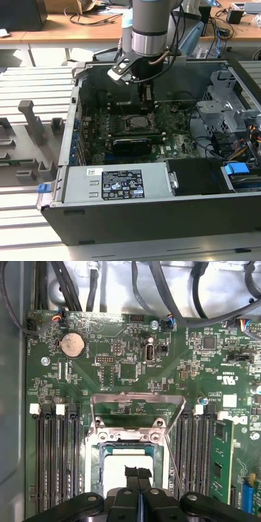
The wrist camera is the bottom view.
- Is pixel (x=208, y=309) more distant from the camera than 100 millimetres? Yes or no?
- Yes.
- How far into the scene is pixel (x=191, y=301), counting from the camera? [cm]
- 21.0 centimetres.
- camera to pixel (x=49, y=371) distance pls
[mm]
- 188 millimetres.
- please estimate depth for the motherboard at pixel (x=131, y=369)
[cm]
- 19.6 centimetres.
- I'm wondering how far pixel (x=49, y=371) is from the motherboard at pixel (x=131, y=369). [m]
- 0.073 metres.
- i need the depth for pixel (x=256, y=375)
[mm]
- 208 millimetres.
